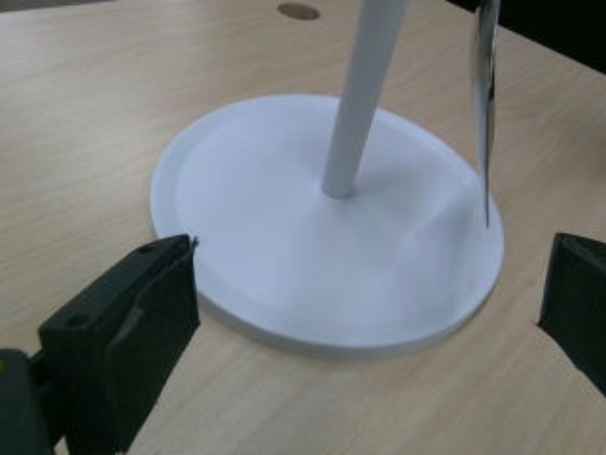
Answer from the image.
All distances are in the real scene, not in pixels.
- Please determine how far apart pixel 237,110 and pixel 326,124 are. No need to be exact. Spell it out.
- Sixty-three millimetres.
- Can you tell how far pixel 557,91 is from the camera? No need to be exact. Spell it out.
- Four hundred nineteen millimetres.
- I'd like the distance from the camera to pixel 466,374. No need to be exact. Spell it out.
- One hundred eighty-eight millimetres.
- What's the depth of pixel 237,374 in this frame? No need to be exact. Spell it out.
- One hundred seventy-eight millimetres.
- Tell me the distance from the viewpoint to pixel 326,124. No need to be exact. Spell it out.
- Two hundred ninety-six millimetres.
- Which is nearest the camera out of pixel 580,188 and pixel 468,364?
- Pixel 468,364.
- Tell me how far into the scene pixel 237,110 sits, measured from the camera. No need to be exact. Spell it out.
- Two hundred ninety-two millimetres.
